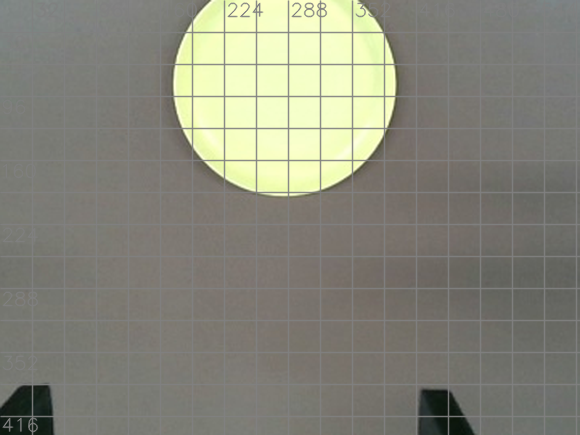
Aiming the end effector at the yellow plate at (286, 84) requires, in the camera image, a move up.
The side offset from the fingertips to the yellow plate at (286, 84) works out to 17 millimeters right.
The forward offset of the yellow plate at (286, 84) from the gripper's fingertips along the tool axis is 380 millimeters.
